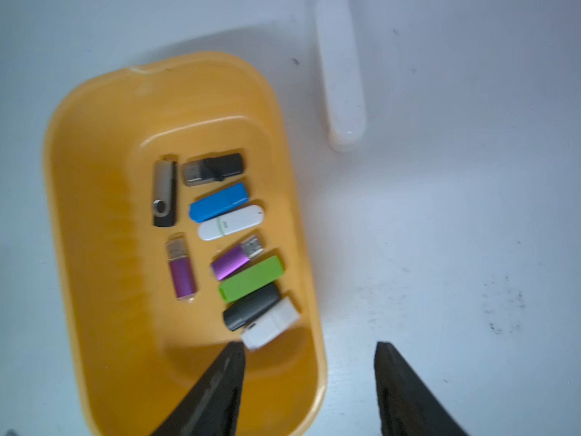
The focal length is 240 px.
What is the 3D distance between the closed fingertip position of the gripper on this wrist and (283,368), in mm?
145

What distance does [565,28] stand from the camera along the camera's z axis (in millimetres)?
198

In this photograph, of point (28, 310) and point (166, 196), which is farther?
point (28, 310)

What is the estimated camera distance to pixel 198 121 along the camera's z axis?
0.743 ft

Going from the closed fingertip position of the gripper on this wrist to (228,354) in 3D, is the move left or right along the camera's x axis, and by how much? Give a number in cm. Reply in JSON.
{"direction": "left", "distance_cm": 2.7}

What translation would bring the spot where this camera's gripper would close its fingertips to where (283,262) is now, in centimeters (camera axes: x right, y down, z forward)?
(-1.1, -1.3, 12.4)

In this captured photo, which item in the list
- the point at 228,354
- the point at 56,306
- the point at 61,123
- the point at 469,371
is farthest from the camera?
the point at 56,306

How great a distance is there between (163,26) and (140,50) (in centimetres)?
3.0

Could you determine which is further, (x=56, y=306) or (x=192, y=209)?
(x=56, y=306)

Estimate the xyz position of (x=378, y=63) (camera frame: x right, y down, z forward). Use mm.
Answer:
(78, -128, 213)

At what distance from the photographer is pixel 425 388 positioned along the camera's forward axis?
0.067 meters

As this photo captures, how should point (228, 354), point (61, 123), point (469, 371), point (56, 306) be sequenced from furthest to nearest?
point (56, 306) → point (469, 371) → point (61, 123) → point (228, 354)

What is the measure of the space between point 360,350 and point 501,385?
0.405ft

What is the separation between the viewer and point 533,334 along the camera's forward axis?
19.9 centimetres

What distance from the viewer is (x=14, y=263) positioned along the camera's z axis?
24.9cm

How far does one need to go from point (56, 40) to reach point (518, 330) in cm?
49.0

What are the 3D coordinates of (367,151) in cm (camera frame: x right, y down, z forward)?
(6.9, -5.5, 21.3)

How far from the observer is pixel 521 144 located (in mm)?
201

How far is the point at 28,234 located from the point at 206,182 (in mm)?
184

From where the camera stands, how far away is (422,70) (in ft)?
0.685

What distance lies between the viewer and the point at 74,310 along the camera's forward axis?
0.173 meters

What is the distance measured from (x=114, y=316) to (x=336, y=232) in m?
0.191

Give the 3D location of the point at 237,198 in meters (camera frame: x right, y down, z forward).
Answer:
(-0.046, -0.016, 0.217)

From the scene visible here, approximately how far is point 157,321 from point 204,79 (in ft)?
0.652

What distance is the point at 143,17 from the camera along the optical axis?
23.6 centimetres

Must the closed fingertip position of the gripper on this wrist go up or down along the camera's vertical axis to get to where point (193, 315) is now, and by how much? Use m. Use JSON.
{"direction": "down", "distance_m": 0.032}
